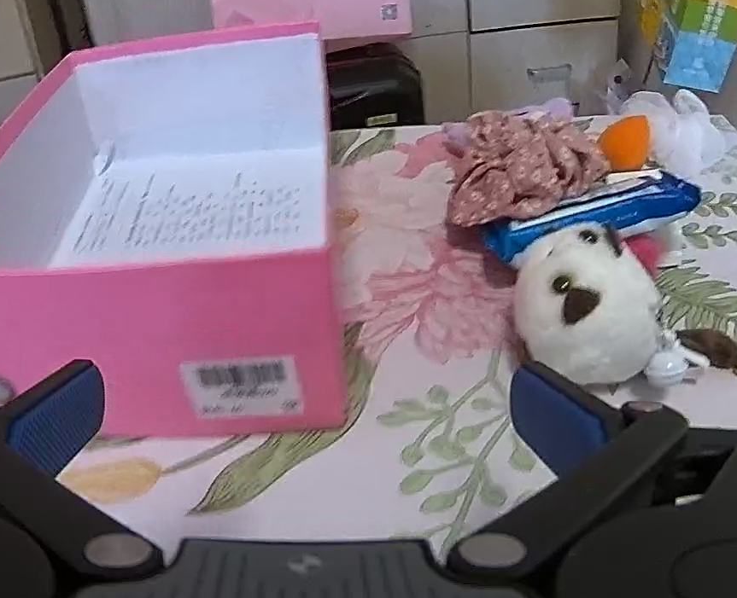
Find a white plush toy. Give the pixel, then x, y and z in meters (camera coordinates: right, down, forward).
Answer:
(584, 310), at (0.093, 0.007, 0.264)

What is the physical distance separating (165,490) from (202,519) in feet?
0.084

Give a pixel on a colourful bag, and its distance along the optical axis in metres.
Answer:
[695, 16], 0.754 metres

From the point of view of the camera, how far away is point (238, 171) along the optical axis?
481mm

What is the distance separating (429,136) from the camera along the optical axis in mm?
519

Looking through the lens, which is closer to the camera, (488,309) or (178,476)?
(178,476)

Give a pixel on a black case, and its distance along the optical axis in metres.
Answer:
(375,84), 0.954 metres

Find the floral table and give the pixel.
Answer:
(430, 443)

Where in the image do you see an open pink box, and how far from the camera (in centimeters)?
(131, 323), 24.5 centimeters

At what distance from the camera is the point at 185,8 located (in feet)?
3.314

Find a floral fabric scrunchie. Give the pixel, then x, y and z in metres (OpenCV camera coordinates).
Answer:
[524, 165], at (0.090, -0.074, 0.352)

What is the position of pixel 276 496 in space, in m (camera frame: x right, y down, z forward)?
(-0.039, 0.089, 0.275)

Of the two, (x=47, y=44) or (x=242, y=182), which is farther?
(x=47, y=44)

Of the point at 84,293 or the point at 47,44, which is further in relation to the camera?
the point at 47,44

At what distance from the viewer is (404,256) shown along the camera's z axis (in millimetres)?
402

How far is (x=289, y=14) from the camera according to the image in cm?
92.0

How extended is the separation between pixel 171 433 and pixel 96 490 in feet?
0.154

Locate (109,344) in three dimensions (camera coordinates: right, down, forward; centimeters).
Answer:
(-10.8, 2.1, 25.4)

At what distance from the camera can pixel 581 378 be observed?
287 millimetres

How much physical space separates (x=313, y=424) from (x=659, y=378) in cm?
16.4

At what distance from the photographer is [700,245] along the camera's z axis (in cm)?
38.5

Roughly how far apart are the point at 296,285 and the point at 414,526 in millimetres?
116

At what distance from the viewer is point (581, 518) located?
71mm
